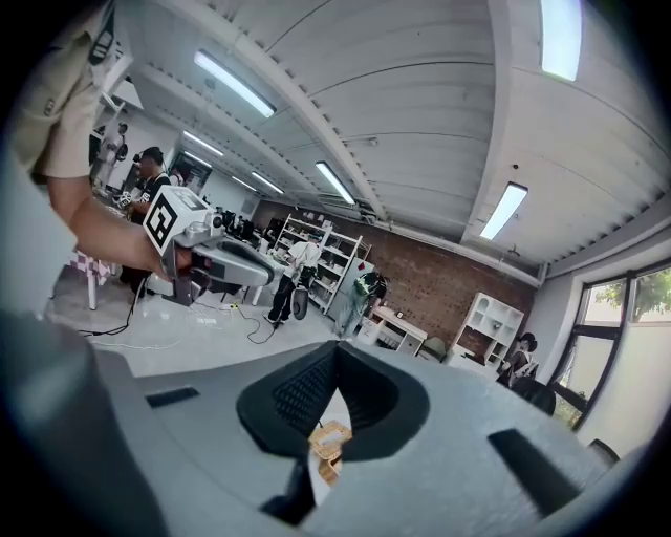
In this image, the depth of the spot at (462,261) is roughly 282.3 cm.
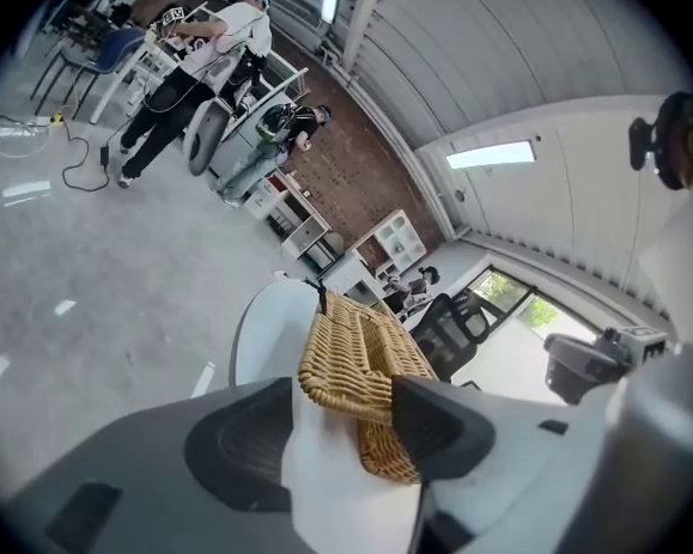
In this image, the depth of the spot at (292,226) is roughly 307.4 cm.
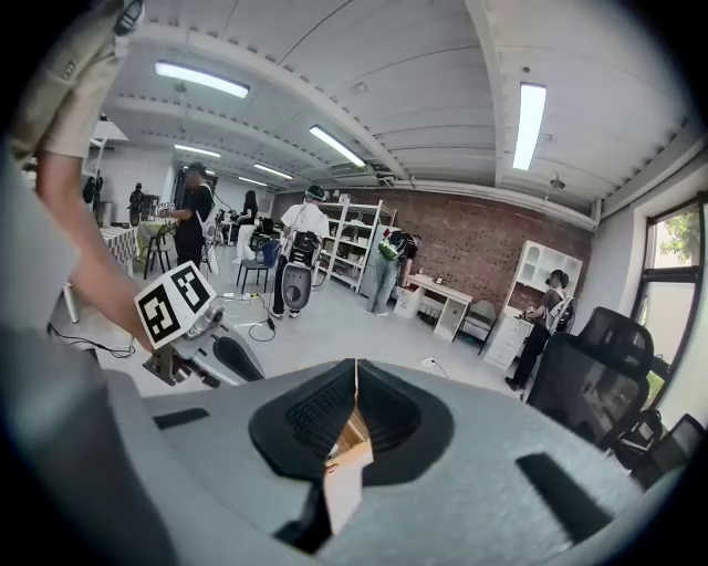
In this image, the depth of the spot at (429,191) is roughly 309.9 cm.
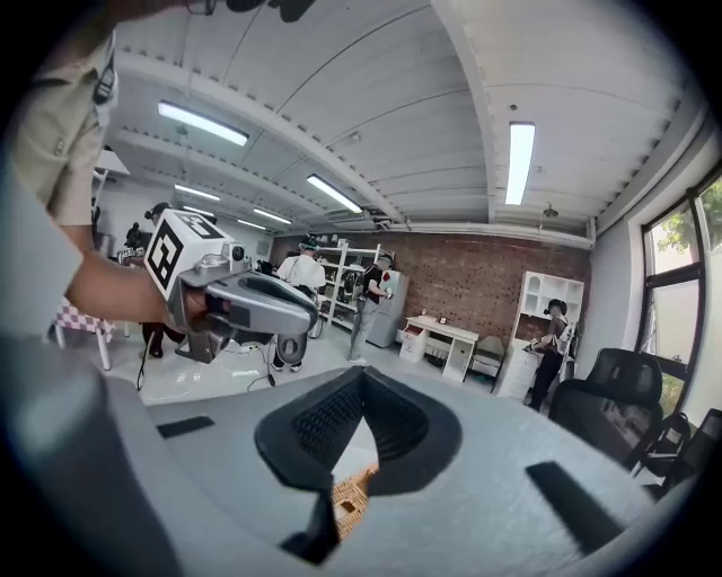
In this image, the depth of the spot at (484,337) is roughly 255.4 cm.
